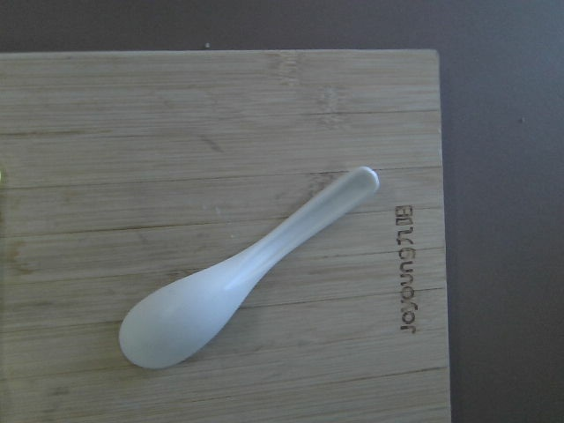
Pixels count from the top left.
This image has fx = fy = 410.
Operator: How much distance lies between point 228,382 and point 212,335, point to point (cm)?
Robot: 3.0 centimetres.
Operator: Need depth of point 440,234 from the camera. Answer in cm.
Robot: 22.4 centimetres.
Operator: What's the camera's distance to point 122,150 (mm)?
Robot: 196 millimetres.
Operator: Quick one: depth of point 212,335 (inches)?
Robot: 7.7 inches.
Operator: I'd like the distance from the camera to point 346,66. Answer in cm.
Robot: 21.3 centimetres.
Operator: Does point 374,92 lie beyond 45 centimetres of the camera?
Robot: No.
